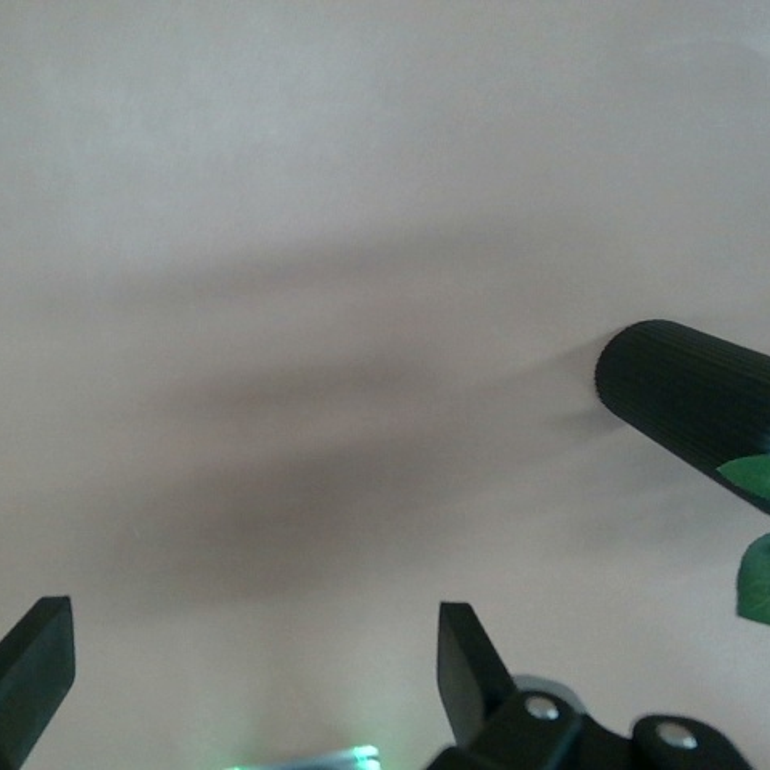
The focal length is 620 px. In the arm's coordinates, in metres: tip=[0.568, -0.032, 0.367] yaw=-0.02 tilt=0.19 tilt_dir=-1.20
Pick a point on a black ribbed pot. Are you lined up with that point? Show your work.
Black ribbed pot: pixel (692, 393)
Going straight down, the gripper lands at: (251, 331)
Offset right in the image ≈ 0.309 m
Offset up in the image ≈ -0.028 m
Image right, in the arm's axes = (cos(yaw), sin(yaw)) = (cos(-0.02), sin(-0.02)) = (1.000, -0.020)
Image up, in the arm's axes = (-sin(yaw), cos(yaw)) = (0.020, 1.000)
Move = offset right · image right + offset up · image up = 0.309 · (1.000, -0.020) + (-0.028) · (0.020, 1.000) = (0.308, -0.034) m
Goal = tip + move = (0.568, -0.032) + (0.308, -0.034) = (0.876, -0.066) m
Length of the move = √(0.308² + (-0.034)²) = 0.310 m
Lined up (within 0.02 m)? 0.310 ≥ 0.02, so no
